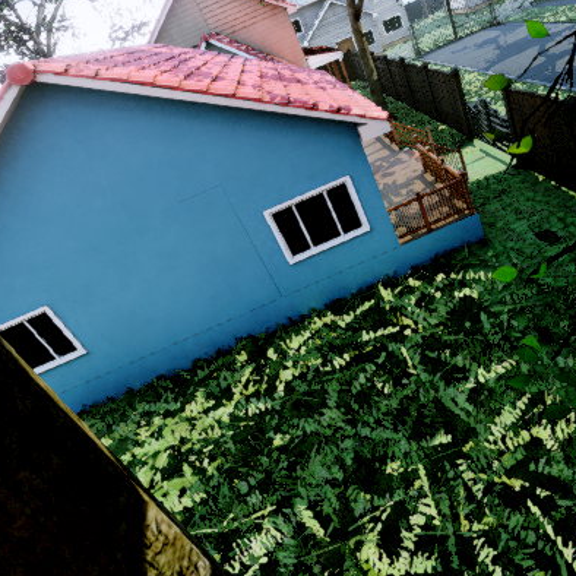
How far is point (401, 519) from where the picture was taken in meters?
6.72

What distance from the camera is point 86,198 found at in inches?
386

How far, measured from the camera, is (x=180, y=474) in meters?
9.33

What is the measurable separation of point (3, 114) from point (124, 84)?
2.10 m

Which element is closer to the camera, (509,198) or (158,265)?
(158,265)

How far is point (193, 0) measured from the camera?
76.4 feet

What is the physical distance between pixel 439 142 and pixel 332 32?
27.6 meters

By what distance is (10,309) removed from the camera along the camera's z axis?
10.9 m

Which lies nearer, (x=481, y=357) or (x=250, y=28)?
(x=481, y=357)

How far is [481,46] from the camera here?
2886 cm

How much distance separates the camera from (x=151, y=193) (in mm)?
9808

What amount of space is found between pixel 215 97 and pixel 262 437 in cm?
633

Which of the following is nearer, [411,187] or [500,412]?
[500,412]

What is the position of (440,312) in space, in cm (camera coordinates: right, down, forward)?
(313, 48, 923)

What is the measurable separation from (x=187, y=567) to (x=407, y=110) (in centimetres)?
2424

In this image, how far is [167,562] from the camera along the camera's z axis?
1.42 meters

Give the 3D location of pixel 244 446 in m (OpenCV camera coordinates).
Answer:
(-0.74, 2.93, 9.23)

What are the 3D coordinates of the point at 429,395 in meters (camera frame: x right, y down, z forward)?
(2.39, 1.78, 7.73)

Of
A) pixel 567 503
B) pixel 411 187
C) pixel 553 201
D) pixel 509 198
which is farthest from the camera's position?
pixel 411 187

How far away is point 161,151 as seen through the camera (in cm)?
939

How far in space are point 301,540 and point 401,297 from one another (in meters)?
5.39

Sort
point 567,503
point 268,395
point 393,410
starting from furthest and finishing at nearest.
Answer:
point 268,395 → point 393,410 → point 567,503

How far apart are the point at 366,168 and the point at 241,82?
3.33m
